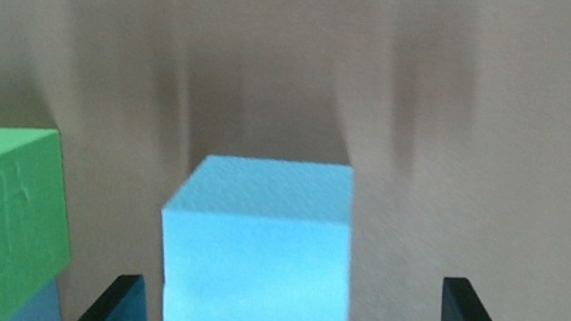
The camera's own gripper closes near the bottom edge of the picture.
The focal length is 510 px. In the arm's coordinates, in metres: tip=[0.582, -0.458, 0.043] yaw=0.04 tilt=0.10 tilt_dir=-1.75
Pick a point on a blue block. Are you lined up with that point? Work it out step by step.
Blue block: at (259, 273)
Spot straight below the gripper: (293, 306)
Error right in the picture ≈ -0.008 m
Error up in the picture ≈ 0.019 m
Picture right, in the arm's axes = (cos(yaw), sin(yaw)) = (cos(0.04), sin(0.04)) = (0.999, 0.040)
Picture up, in the arm's axes = (-sin(yaw), cos(yaw)) = (-0.040, 0.999)
Move = error right × picture right + error up × picture up = -0.008 × (0.999, 0.040) + 0.019 × (-0.040, 0.999) = (-0.009, 0.019) m
Goal = tip + move = (0.582, -0.458) + (-0.009, 0.019) = (0.573, -0.439) m
Distance to move = √((-0.009)² + 0.019²) = 0.021 m
Lined up (within 0.02 m)? 0.021 ≥ 0.02, so no
